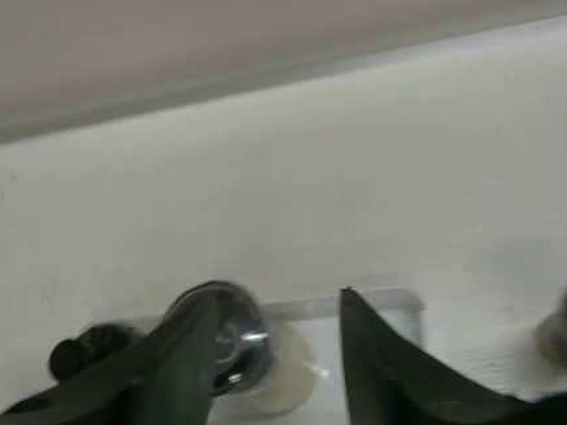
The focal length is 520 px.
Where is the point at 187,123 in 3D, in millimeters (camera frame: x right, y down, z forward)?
(-93, -86, 509)

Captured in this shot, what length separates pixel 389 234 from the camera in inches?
15.98

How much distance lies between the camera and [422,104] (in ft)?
1.463

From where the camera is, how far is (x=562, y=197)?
0.380 metres

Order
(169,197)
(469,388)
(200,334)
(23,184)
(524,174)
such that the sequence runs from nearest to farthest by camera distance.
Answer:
(469,388), (200,334), (524,174), (169,197), (23,184)

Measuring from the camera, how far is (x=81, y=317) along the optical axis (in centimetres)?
45.2

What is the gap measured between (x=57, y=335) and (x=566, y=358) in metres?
0.400

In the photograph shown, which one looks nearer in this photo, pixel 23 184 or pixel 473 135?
pixel 473 135

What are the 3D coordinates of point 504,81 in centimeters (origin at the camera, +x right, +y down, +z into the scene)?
(18.5, -11.0, 43.4)

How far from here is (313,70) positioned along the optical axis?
49.4cm

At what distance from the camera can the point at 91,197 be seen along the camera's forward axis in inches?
19.82

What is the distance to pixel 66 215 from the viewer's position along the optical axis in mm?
502

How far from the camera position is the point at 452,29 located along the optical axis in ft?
1.543

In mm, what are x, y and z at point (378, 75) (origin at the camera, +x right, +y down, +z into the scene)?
(86, -123, 471)

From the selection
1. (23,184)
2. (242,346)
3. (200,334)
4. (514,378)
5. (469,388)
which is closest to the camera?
(469,388)

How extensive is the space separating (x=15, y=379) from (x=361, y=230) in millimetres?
323

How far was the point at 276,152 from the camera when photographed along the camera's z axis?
0.466 metres

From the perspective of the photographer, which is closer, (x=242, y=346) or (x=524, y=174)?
(x=242, y=346)

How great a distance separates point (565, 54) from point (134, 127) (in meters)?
0.397

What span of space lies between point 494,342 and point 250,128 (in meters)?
0.277

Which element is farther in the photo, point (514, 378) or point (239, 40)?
point (239, 40)

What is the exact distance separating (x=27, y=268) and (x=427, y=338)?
36.9 cm

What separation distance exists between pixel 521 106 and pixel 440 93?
6.6 cm
